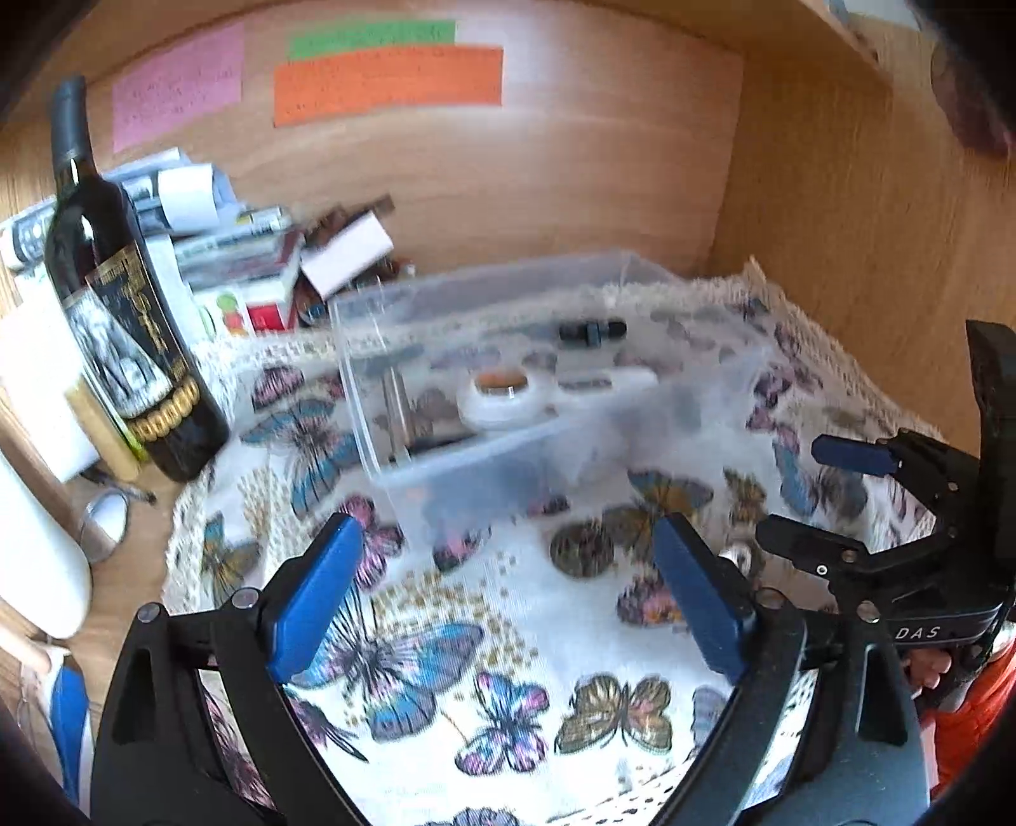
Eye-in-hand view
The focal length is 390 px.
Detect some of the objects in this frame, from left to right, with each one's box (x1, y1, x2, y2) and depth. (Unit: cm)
butterfly print tablecloth: [164, 265, 929, 826]; 14.8 cm
small white box: [301, 212, 394, 299]; 27.0 cm
clear plastic box: [330, 252, 768, 548]; 31.7 cm
white round device: [457, 366, 658, 431]; 22.1 cm
black plastic part: [559, 319, 627, 348]; 31.8 cm

